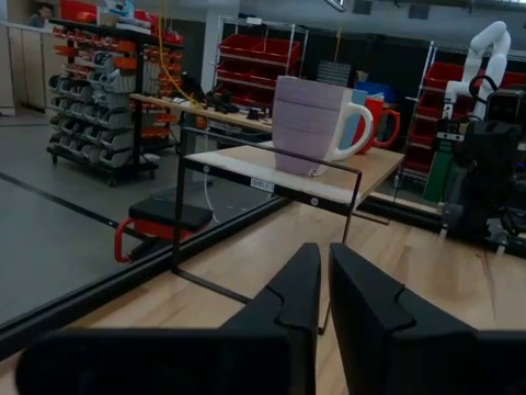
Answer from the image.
the white handle at (352, 109) side relative to gripper (left/right): right
gripper advance to level with the white handle at (352, 109): 11.8 inches
wrist cam up-down from the tool axis to the white handle at (352, 109): 0.7 inches up
